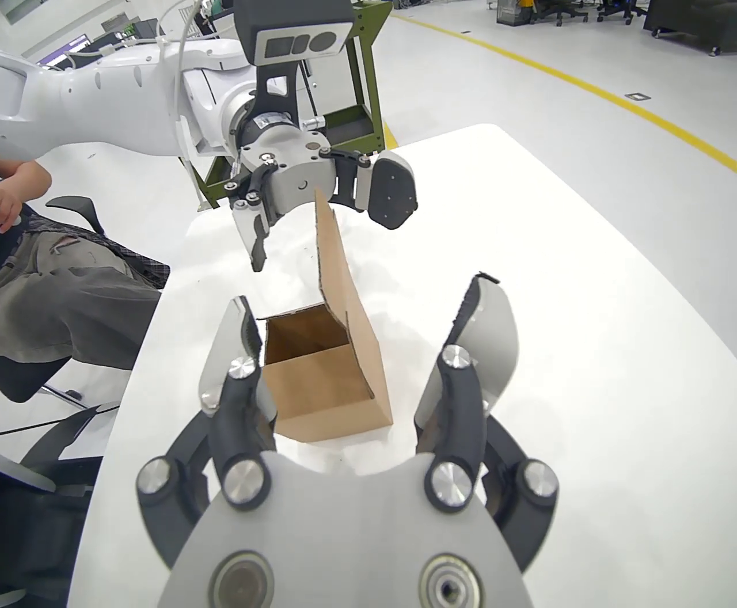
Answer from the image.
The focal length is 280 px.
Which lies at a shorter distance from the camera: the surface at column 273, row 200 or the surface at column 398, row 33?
the surface at column 273, row 200
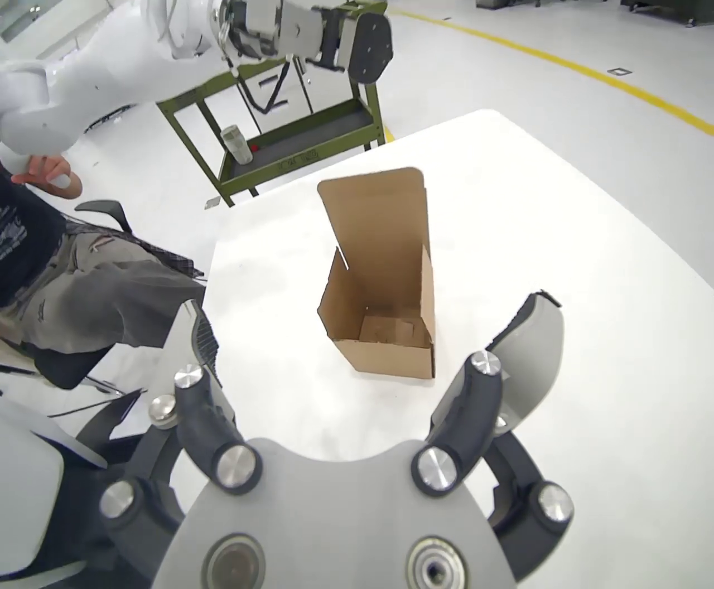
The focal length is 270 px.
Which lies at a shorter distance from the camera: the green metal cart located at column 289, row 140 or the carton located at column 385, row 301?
the carton
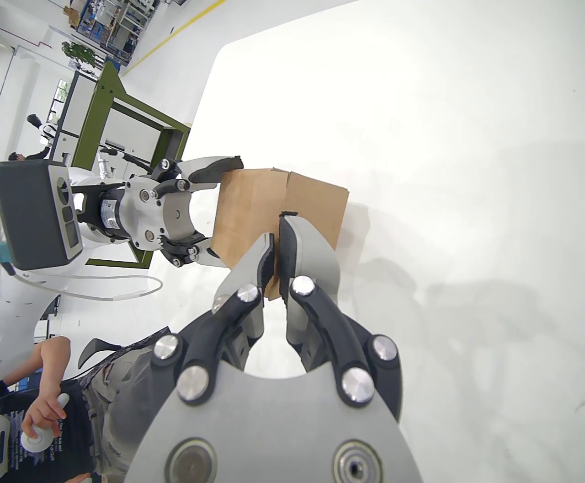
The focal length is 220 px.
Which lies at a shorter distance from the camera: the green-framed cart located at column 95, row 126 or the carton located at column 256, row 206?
the carton
